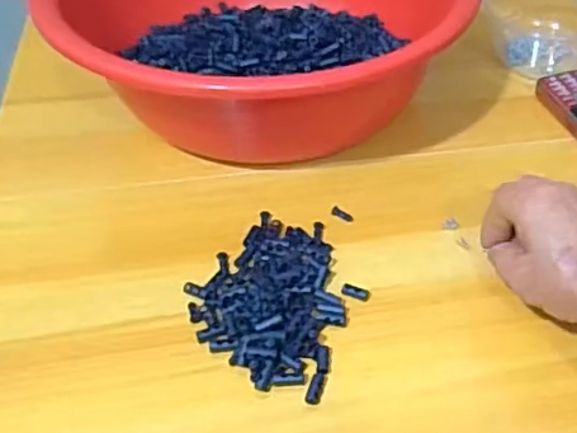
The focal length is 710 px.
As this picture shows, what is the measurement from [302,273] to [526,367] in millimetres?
162

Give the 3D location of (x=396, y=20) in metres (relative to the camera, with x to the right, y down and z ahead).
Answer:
(0.109, -0.195, 0.713)

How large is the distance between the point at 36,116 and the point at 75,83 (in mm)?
56

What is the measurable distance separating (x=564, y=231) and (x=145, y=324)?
0.886 feet

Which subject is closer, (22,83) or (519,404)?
(519,404)

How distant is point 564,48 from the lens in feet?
2.274

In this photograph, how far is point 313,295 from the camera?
0.477 meters

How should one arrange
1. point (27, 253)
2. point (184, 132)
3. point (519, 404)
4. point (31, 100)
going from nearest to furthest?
1. point (519, 404)
2. point (27, 253)
3. point (184, 132)
4. point (31, 100)

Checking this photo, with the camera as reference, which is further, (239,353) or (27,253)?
(27,253)

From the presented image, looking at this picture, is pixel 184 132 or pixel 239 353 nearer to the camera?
pixel 239 353

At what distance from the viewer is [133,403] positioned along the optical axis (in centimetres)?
43.4

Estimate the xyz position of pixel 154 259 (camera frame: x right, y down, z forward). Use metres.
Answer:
(-0.091, 0.031, 0.518)

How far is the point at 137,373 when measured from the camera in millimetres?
449

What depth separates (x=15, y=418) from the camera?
43.0cm

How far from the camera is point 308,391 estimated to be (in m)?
0.427

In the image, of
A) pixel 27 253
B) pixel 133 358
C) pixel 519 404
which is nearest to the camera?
pixel 519 404

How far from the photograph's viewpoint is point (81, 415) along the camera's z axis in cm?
43.0

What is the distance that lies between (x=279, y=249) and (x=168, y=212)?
0.095m

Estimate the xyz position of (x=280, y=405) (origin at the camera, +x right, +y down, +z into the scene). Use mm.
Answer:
(-4, 114, 428)

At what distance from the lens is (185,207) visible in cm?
55.9

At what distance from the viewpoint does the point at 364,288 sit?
48.8 cm

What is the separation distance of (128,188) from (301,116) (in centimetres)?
14.9

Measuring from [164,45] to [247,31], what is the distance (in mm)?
75
